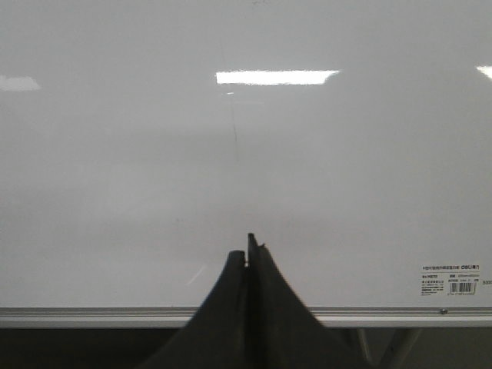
quick check: the whiteboard at (142, 165) left or right of the tool tip
Left
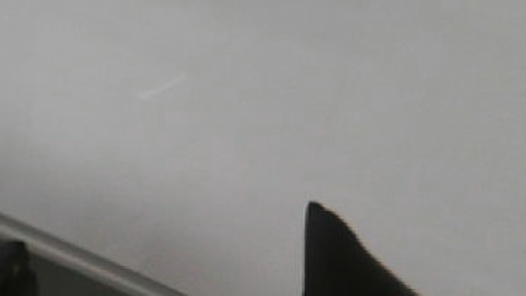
quick check: the whiteboard at (147, 10) left or right of the tool tip
Left
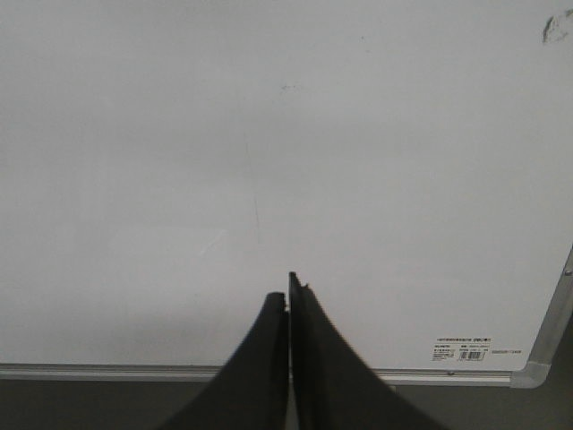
quick check: the whiteboard at (200, 150) left or right of the tool tip
Left
